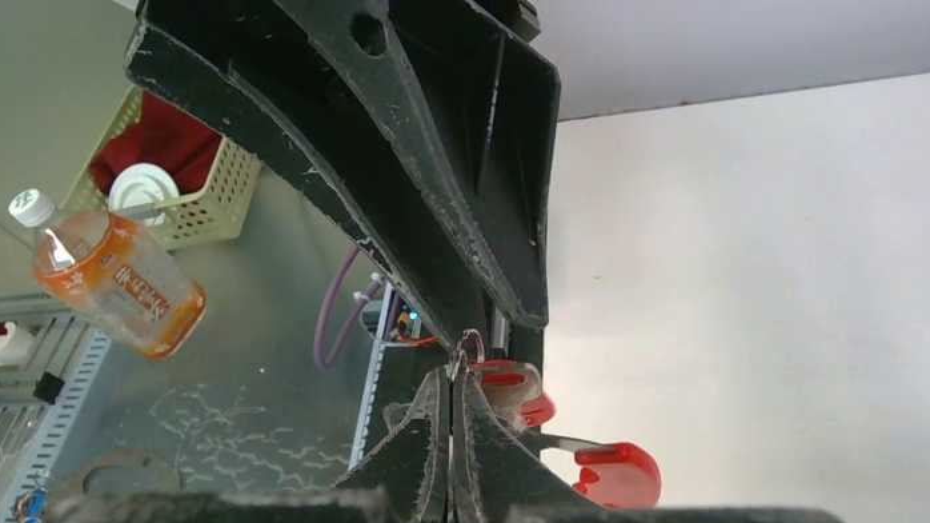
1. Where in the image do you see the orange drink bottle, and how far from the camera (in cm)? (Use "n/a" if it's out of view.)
column 108, row 274, 52.6 centimetres
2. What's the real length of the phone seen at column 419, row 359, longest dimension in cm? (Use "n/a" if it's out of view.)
n/a
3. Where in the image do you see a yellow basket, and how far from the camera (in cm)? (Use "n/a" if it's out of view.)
column 175, row 180, 73.1 centimetres
